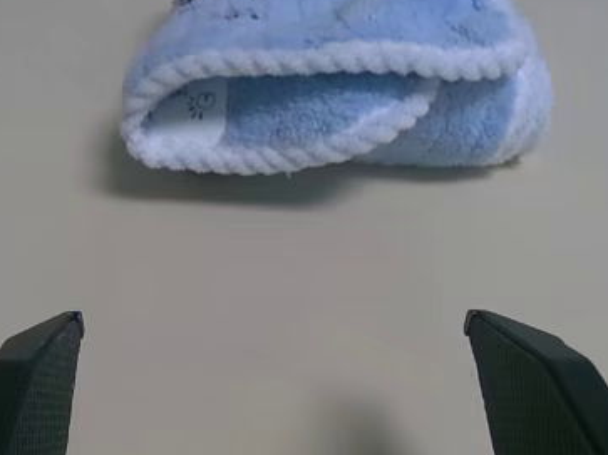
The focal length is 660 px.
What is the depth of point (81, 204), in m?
0.21
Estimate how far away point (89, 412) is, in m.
0.16
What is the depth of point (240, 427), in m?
0.16
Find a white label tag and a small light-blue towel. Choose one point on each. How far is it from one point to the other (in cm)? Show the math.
White label tag: at (190, 116), depth ≈ 18.9 cm
Small light-blue towel: at (369, 40), depth ≈ 17.4 cm
Difference in the image plane ≈ 5.1 cm
Depth difference = 18.9 − 17.4 = 1.5 cm
Distance = √(difference in the image plane² + depth difference²) = √(5.1² + 1.5²) = 5.3 cm
